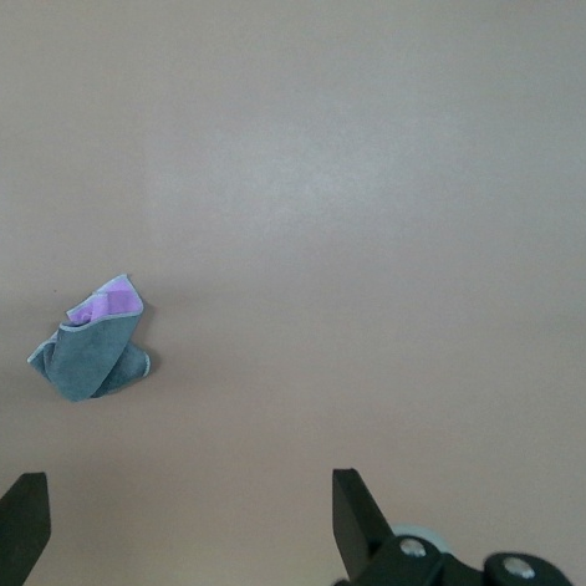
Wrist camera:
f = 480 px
(1) Width across the dark grey towel, please. (in m) Answer in a sentence.
Solution: I'd estimate 0.127 meters.
(2) What's the depth of the dark grey towel in this frame? (in m) Tell me briefly.
Solution: Roughly 0.576 meters from the viewpoint.
